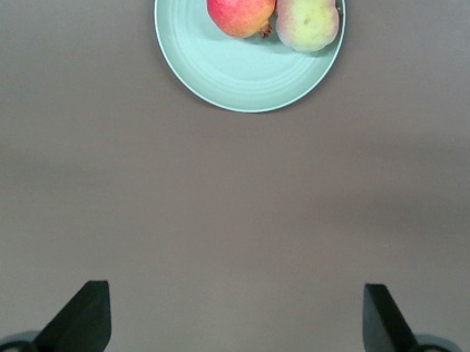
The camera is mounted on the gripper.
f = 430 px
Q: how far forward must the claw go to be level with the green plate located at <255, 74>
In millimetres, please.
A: 394 mm
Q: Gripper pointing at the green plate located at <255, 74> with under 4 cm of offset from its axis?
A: no
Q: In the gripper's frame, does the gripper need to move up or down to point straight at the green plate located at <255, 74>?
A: up
